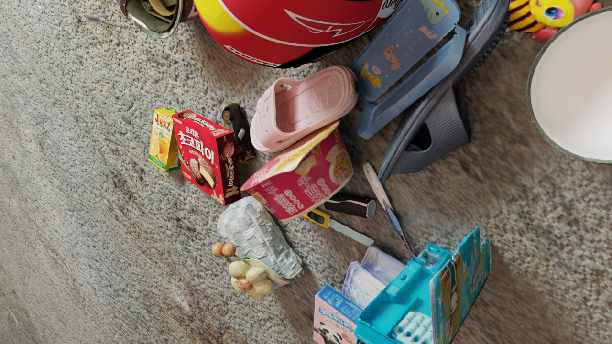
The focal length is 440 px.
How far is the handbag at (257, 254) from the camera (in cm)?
77.8
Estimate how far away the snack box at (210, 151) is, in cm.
81.0
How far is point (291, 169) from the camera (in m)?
0.62
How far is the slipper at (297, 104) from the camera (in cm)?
67.3
